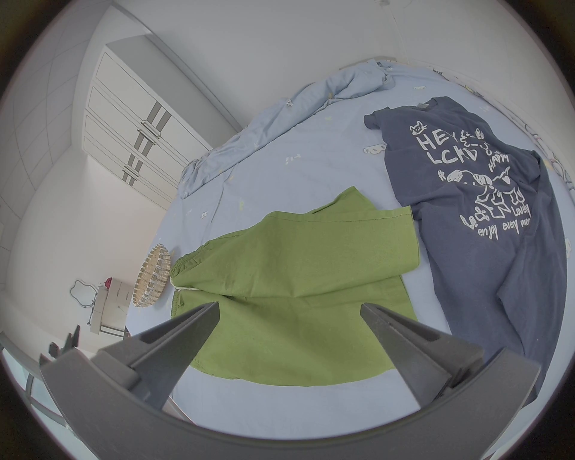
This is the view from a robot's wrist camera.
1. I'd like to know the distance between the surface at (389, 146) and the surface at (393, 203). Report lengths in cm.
Approx. 12.9 cm
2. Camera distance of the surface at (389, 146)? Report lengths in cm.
Approx. 24.5 cm
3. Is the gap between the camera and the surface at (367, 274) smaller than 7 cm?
No
